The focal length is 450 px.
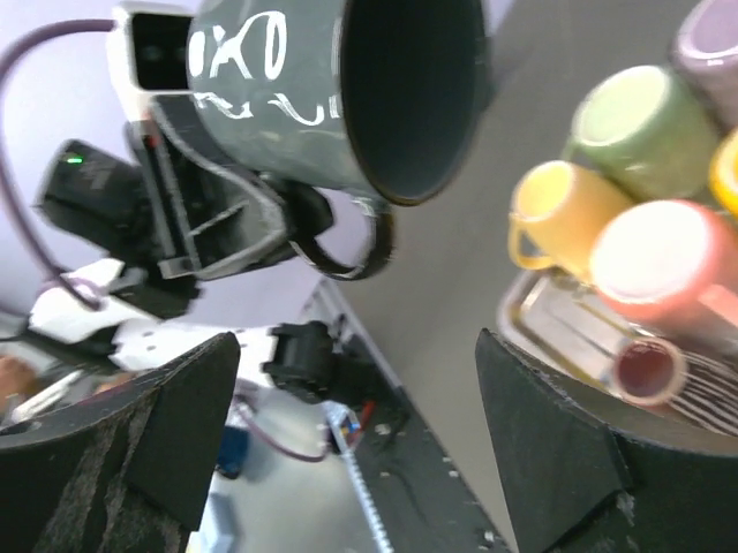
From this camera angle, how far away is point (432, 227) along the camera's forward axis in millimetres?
654

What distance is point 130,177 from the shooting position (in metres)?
0.299

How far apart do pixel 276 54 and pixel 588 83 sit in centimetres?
50.1

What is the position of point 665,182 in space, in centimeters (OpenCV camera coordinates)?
(23.3, -7.7, 35.1)

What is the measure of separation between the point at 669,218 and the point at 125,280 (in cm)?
38.7

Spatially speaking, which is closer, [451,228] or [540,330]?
[540,330]

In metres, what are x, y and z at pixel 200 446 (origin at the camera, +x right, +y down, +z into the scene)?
(-0.043, 0.042, 0.115)

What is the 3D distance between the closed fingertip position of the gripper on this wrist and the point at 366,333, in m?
0.538

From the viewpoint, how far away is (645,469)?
63 mm

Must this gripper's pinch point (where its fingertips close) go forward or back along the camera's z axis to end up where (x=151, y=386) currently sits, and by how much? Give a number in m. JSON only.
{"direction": "back", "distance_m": 0.055}

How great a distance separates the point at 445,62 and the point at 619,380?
0.211 metres

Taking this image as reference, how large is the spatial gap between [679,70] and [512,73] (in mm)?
348

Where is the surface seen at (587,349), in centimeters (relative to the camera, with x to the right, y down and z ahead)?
(18.9, 6.0, 38.9)

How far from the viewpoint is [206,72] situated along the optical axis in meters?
0.160

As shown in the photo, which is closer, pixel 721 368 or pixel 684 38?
pixel 721 368

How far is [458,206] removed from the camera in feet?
2.051

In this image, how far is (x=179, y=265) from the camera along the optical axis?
24.0 cm

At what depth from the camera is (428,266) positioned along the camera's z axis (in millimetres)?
627

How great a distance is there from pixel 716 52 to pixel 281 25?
1.070ft

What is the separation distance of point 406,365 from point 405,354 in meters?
0.018

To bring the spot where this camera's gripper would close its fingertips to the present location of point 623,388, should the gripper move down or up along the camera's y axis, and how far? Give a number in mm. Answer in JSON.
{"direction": "down", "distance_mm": 44}

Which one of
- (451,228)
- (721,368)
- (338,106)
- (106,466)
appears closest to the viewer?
(106,466)

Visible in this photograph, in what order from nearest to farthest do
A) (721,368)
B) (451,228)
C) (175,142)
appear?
1. (175,142)
2. (721,368)
3. (451,228)

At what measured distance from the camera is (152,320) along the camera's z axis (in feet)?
1.798

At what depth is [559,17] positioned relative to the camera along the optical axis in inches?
24.11

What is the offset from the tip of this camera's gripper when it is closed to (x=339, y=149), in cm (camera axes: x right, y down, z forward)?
(-0.5, -5.9, -1.4)
